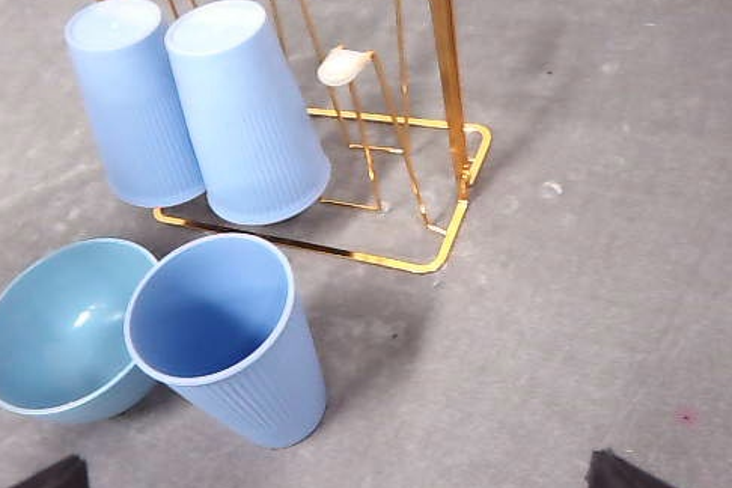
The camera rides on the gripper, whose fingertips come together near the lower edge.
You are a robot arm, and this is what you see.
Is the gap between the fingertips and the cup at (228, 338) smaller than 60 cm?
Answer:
yes
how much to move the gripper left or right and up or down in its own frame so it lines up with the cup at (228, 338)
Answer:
left by 6.0 cm; down by 7.6 cm
